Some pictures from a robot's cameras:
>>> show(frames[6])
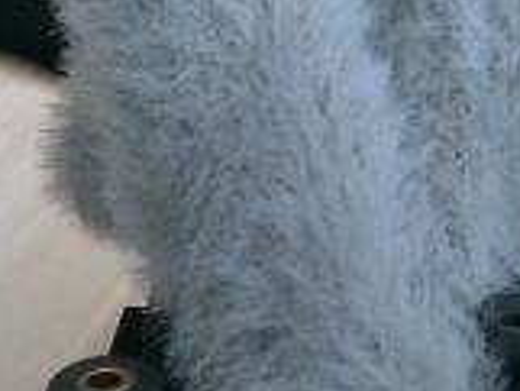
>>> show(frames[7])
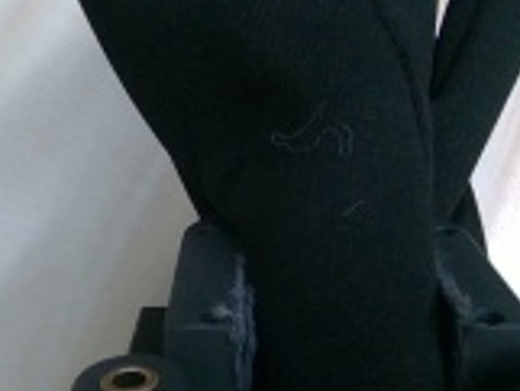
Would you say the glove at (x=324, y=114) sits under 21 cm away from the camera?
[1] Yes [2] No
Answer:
[1]
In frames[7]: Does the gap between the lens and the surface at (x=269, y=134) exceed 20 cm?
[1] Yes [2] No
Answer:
[2]
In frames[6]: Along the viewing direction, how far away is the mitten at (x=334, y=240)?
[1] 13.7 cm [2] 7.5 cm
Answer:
[2]
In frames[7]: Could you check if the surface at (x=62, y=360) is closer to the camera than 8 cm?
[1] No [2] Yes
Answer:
[1]
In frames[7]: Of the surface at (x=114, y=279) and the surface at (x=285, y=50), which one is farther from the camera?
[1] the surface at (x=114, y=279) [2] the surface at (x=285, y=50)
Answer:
[1]
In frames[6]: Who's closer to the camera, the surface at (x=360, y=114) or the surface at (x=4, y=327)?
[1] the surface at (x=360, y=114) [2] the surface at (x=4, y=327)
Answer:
[1]
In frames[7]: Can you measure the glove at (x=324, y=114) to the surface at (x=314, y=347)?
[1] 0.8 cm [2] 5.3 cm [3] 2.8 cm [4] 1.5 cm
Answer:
[3]
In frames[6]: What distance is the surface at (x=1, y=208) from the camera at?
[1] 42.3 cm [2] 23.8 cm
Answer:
[2]
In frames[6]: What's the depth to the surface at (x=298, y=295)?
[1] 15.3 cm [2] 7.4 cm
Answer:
[2]
